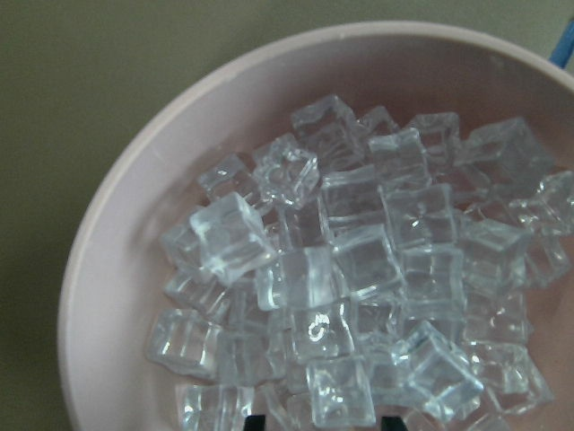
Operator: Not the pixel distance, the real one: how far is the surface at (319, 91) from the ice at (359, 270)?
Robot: About 7.0 cm apart.
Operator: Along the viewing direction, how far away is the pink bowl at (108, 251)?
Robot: 13.6 cm, roughly.
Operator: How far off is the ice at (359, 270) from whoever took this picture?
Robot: I'd say 16.2 cm.
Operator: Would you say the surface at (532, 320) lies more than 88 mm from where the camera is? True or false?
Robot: True
